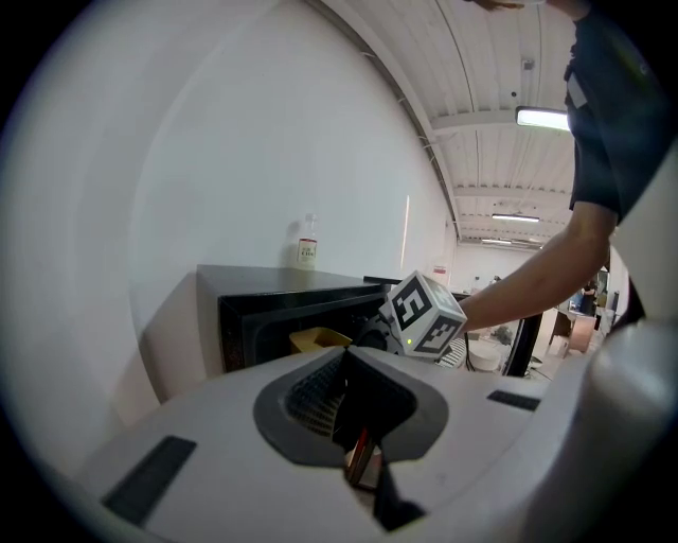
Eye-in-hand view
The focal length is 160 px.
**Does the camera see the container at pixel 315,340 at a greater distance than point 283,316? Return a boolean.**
True

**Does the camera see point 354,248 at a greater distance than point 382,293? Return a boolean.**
True

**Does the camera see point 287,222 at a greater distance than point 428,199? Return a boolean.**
False

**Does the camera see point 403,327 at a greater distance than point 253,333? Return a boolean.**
True

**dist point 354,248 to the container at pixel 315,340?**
Approx. 55.2 cm

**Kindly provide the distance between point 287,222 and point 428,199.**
Approx. 207.2 cm

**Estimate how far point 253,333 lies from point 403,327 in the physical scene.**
Approx. 16.6 cm

